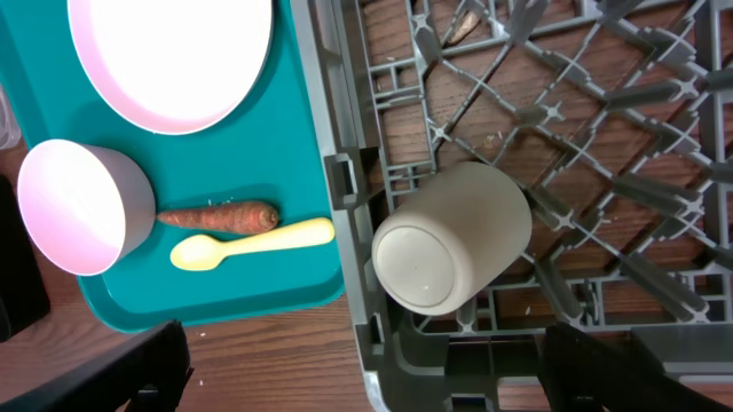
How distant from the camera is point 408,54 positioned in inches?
10.49

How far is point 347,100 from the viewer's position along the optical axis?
219 mm

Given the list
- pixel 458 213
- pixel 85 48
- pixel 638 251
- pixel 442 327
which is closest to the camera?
pixel 458 213

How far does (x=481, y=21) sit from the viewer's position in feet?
0.814

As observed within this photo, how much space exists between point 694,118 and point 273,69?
0.914 ft

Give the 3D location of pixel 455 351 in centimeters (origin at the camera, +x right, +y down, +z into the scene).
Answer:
(6.6, 10.6, 26.5)

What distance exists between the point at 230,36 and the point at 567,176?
0.895 feet

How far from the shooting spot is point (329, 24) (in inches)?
8.02

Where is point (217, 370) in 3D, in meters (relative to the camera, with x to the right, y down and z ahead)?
(-0.149, 0.170, 0.377)

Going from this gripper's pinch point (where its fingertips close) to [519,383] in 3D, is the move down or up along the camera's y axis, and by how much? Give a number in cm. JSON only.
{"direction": "down", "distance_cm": 7.6}

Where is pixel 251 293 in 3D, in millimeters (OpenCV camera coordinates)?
(-103, 83, 344)

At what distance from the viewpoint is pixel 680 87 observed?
0.154 meters

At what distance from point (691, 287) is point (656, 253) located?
27 millimetres

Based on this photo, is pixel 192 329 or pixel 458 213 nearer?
pixel 458 213

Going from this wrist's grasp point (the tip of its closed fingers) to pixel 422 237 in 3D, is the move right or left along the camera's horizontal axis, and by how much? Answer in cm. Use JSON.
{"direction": "right", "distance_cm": 2.8}

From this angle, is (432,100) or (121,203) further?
(121,203)

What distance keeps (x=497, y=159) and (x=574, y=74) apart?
0.067 metres

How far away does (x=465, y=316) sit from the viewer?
0.653 ft

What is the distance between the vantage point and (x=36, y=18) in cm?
34.4

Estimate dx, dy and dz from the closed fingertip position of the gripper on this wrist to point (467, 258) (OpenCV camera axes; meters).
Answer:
(0.048, -0.010, 0.073)

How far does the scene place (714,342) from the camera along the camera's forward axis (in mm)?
220

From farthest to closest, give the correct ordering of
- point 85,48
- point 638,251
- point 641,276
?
point 85,48 → point 638,251 → point 641,276

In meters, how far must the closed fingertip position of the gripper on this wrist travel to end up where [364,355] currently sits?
0.133

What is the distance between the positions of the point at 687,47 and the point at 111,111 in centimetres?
43.3

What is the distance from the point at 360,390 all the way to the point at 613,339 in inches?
8.24

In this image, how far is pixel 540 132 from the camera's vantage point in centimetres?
25.5
